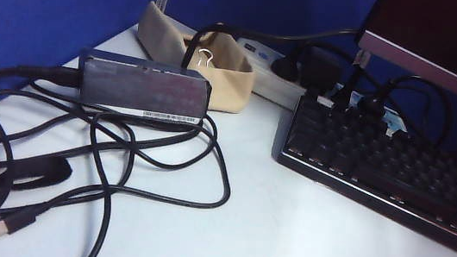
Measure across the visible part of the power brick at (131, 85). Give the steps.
Real size: about 10.9 cm
Edge pixels: (81, 76), (208, 101)
Size in the image = sqrt((208 - 81)^2 + (101 - 76)^2) = 129 px
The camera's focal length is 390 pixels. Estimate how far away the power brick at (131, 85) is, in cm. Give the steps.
Distance = focal length * real size / size in the image = 390 * 10.9 / 129 = 33.0 cm
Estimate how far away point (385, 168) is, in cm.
42.9
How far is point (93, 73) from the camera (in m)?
0.317
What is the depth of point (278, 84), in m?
0.505
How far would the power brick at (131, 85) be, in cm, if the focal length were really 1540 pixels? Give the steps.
Distance = focal length * real size / size in the image = 1540 * 10.9 / 129 = 130.1 cm
